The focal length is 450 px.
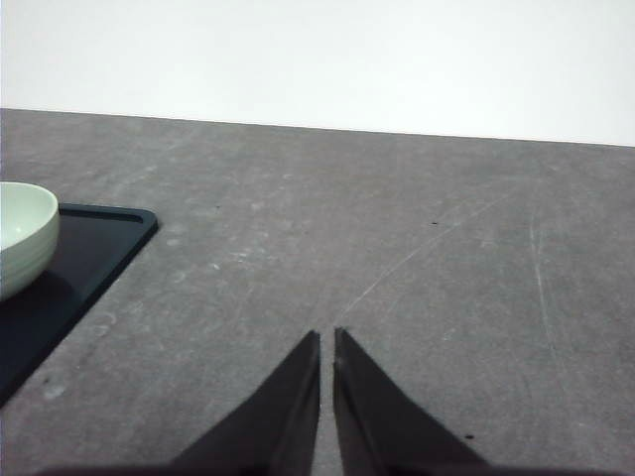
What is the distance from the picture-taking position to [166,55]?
0.685 m

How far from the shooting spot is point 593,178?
22.56 inches

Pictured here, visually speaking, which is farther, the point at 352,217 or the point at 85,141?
the point at 85,141

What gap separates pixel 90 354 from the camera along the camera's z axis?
0.289 m

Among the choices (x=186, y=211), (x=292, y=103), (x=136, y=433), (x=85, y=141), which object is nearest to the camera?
(x=136, y=433)

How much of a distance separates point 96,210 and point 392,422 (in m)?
0.433

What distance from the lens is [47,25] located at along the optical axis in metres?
0.678

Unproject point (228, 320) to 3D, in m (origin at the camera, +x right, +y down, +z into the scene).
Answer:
(-0.070, 0.060, 0.321)

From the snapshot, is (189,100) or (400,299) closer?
(400,299)

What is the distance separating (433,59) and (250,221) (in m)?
0.394

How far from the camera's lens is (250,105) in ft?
2.335

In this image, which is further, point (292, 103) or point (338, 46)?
point (292, 103)

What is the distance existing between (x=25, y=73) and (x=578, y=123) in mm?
868

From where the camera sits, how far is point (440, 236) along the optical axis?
0.435 m

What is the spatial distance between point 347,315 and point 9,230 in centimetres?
27.7

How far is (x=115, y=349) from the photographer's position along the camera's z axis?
29.4cm

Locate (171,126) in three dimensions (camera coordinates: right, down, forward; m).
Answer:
(-0.240, -0.171, 0.698)

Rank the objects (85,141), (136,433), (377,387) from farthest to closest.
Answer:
(85,141)
(136,433)
(377,387)

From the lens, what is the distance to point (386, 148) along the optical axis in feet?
2.129

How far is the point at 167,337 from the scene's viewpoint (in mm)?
305

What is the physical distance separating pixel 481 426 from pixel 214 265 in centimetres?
23.6

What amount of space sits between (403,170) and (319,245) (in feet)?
0.713

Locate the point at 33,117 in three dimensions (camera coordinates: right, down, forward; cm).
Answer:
(-46.5, -18.9, 71.5)
